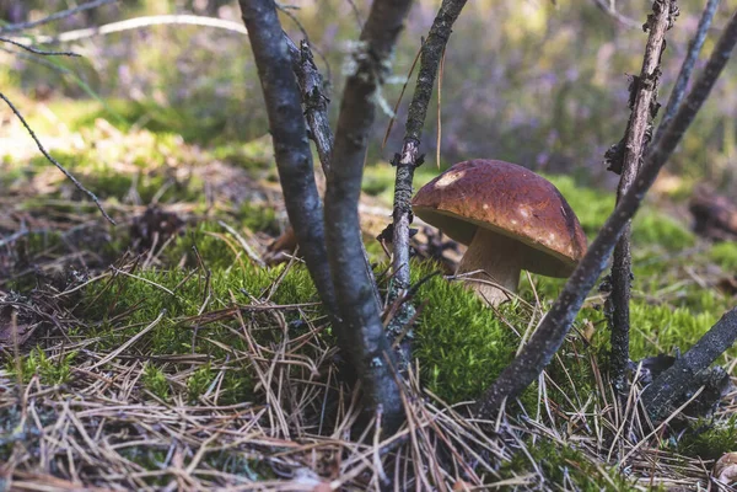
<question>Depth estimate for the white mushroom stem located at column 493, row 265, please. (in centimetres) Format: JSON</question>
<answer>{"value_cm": 46.3}</answer>
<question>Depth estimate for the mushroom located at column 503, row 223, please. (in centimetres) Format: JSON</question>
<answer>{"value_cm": 40.4}</answer>
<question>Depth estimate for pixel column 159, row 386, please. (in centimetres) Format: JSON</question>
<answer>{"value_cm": 36.1}</answer>
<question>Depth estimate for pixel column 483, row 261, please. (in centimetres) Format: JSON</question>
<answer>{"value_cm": 46.3}</answer>
